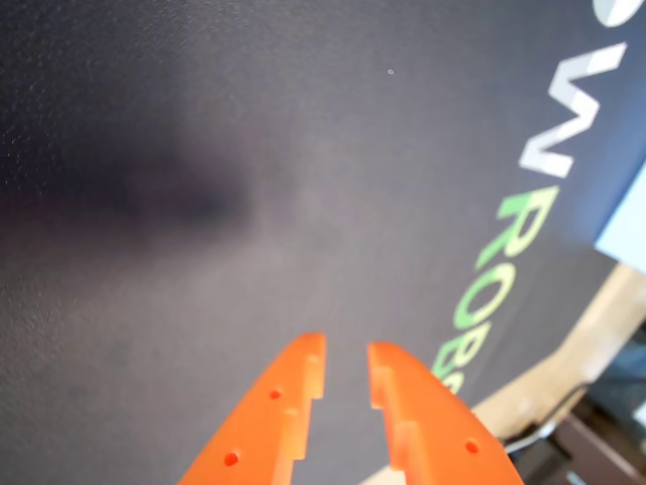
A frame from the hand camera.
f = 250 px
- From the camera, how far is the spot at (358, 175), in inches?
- 5.9 in
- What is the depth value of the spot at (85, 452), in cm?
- 14.5 cm
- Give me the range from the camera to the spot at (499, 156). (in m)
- 0.203 m
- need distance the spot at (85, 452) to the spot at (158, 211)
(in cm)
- 15.8 cm
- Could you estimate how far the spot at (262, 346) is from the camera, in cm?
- 17.2 cm
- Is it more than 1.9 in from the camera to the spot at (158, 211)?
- Yes
